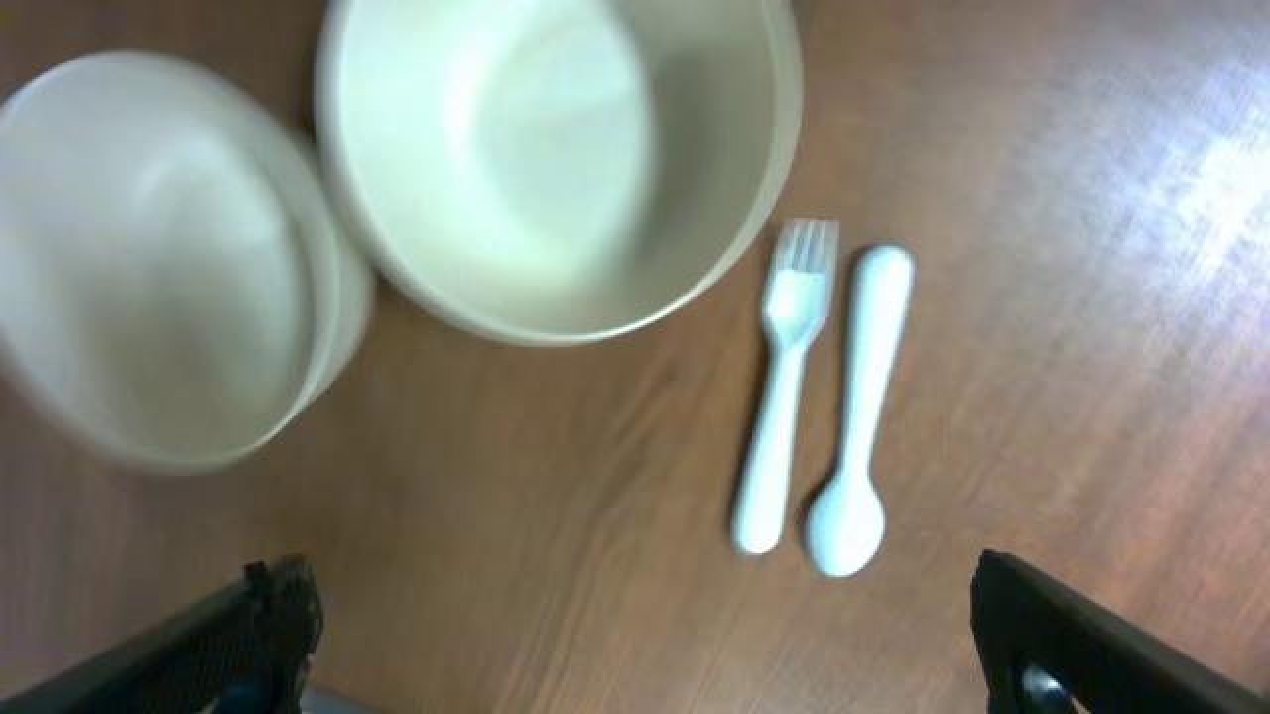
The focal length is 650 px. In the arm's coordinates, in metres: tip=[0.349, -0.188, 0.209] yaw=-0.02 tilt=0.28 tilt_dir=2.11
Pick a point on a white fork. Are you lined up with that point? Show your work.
White fork: pixel (800, 278)
Spot straight below the gripper: (701, 344)
Gap right in the picture ≈ 0.043 m
Gap up in the picture ≈ 0.032 m
Picture right, in the arm's axes = (cos(yaw), sin(yaw)) = (cos(-0.02), sin(-0.02)) = (1.000, -0.020)
Picture up, in the arm's axes = (-sin(yaw), cos(yaw)) = (0.020, 1.000)
Move = gap right × picture right + gap up × picture up = 0.043 × (1.000, -0.020) + 0.032 × (0.020, 1.000) = (0.044, 0.031) m
New position = tip + move = (0.349, -0.188) + (0.044, 0.031) = (0.393, -0.157) m
Distance to move = √(0.044² + 0.031²) = 0.054 m
Lined up (within 0.02 m)? 0.054 ≥ 0.02, so no
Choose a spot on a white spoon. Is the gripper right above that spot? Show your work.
White spoon: pixel (844, 518)
Spot straight below the gripper: (701, 344)
Gap right in the picture ≈ 0.070 m
Gap up in the picture ≈ -0.080 m
Picture right, in the arm's axes = (cos(yaw), sin(yaw)) = (cos(-0.02), sin(-0.02)) = (1.000, -0.020)
Picture up, in the arm's axes = (-sin(yaw), cos(yaw)) = (0.020, 1.000)
Move = gap right × picture right + gap up × picture up = 0.070 × (1.000, -0.020) + (-0.080) × (0.020, 1.000) = (0.068, -0.081) m
New position = tip + move = (0.349, -0.188) + (0.068, -0.081) = (0.417, -0.269) m
Distance to move = √(0.068² + (-0.081)²) = 0.106 m
Lined up (within 0.02 m)? 0.106 ≥ 0.02, so no
